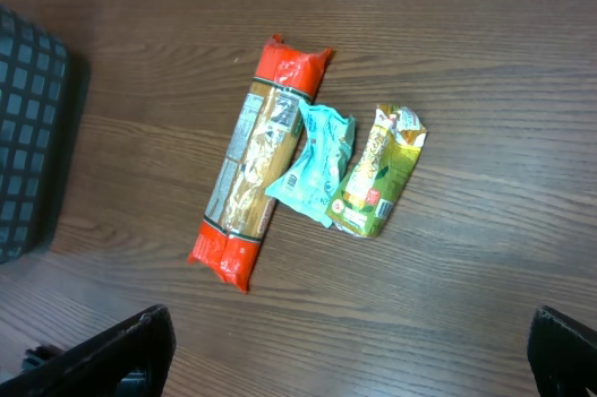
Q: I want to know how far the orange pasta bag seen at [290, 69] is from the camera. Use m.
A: In camera coordinates, the orange pasta bag seen at [290, 69] has a depth of 0.428 m.
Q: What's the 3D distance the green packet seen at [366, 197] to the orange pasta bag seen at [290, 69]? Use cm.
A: The vector from the green packet seen at [366, 197] to the orange pasta bag seen at [290, 69] has a length of 18.1 cm.
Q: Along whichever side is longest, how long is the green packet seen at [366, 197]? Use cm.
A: Lengthwise, the green packet seen at [366, 197] comes in at around 13.9 cm.
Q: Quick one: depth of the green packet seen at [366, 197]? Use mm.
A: The range from the camera to the green packet seen at [366, 197] is 367 mm.
